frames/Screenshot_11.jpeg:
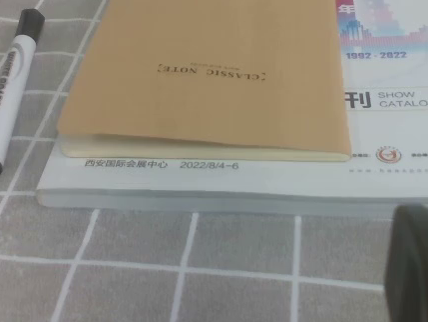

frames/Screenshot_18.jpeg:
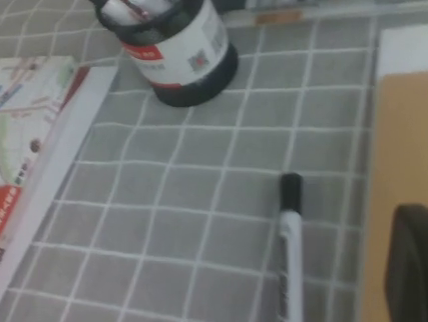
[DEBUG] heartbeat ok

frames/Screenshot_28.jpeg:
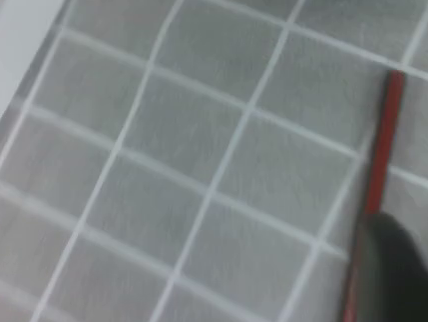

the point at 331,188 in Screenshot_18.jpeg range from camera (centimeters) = 42.6
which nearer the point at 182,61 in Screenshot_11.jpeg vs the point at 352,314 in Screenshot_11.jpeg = point at 352,314 in Screenshot_11.jpeg
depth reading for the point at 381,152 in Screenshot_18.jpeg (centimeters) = 39.6
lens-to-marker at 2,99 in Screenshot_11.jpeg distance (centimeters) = 33.8
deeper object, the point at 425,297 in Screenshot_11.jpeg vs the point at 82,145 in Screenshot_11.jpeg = point at 82,145 in Screenshot_11.jpeg
